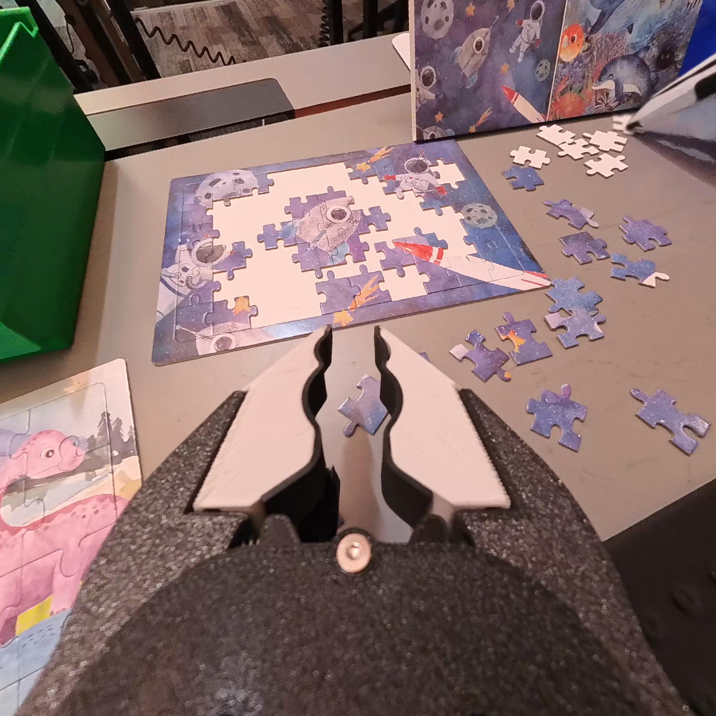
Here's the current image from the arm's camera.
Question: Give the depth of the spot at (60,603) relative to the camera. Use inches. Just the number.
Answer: 6

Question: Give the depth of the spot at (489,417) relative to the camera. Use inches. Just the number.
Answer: 3

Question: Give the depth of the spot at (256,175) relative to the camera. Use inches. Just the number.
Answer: 12

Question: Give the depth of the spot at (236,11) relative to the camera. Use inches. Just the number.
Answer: 95

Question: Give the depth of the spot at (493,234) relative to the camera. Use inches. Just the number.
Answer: 10

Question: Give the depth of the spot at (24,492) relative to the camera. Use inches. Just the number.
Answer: 7

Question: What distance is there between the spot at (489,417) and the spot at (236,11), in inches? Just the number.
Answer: 148

